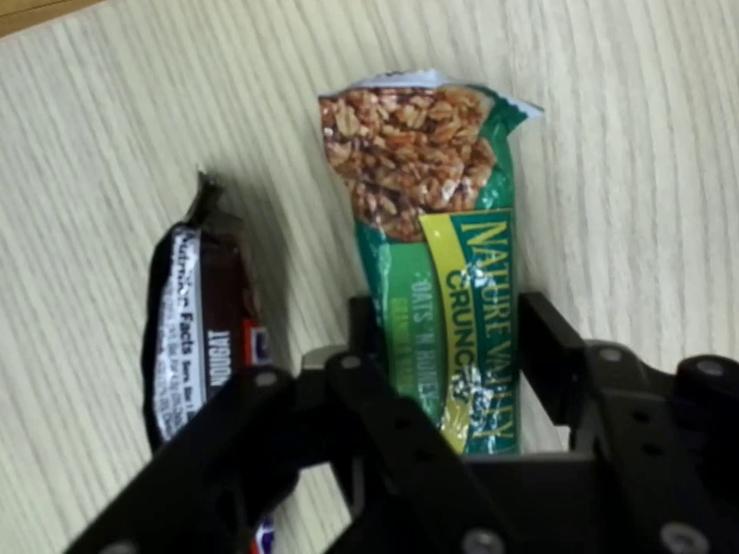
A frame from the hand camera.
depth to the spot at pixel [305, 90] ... 15.9 cm
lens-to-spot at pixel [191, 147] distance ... 16.1 cm
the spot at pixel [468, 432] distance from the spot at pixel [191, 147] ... 11.2 cm
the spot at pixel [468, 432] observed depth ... 15.1 cm
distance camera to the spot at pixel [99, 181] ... 16.1 cm
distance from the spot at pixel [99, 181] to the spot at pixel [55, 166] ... 1.3 cm
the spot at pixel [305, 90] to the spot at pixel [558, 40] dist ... 7.2 cm
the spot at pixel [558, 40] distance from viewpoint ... 16.0 cm
